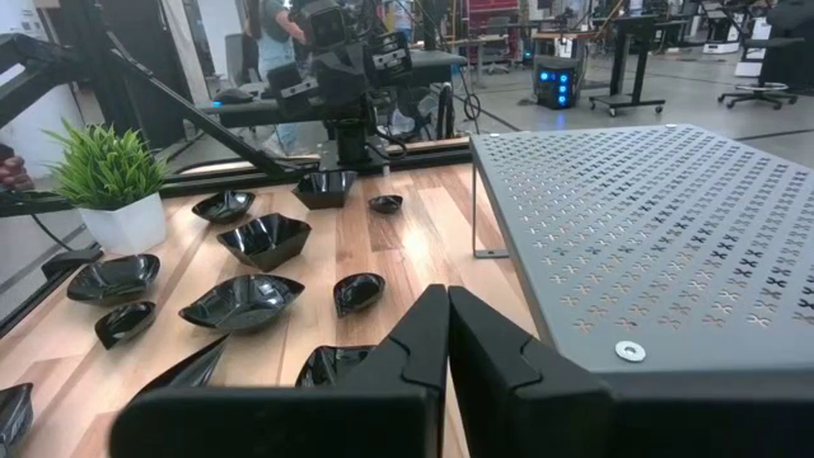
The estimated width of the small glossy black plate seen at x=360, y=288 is 5.4cm.
